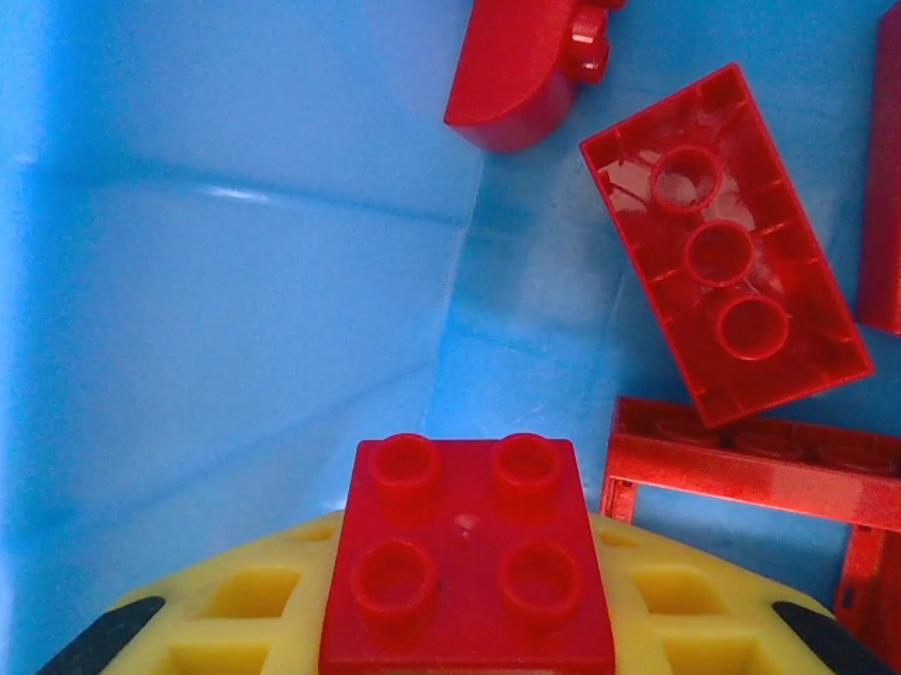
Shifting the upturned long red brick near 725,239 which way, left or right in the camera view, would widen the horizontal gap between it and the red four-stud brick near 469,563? right
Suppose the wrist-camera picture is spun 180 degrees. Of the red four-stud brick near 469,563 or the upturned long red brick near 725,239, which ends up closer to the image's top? the red four-stud brick
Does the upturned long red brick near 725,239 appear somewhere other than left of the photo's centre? yes
